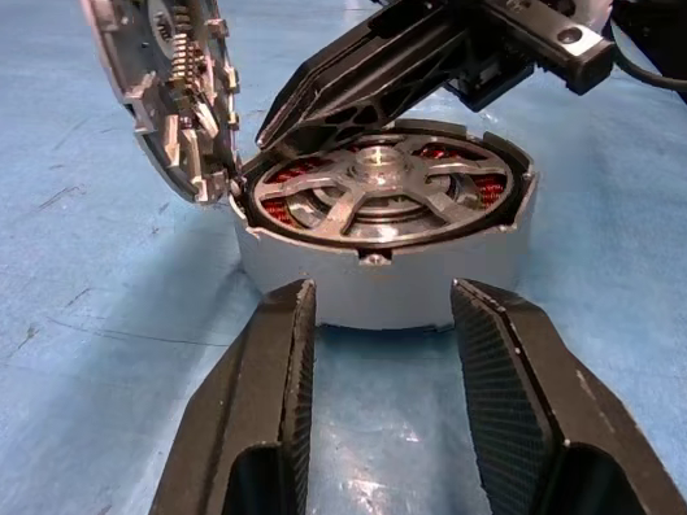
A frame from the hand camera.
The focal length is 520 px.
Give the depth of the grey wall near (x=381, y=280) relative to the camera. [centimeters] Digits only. 11.8
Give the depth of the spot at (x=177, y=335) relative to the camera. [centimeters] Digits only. 14.9
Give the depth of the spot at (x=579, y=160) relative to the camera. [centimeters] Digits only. 23.3
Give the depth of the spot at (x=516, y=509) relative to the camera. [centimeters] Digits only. 6.6
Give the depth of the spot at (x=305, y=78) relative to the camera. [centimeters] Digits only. 16.3
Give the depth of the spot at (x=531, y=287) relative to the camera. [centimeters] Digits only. 16.7
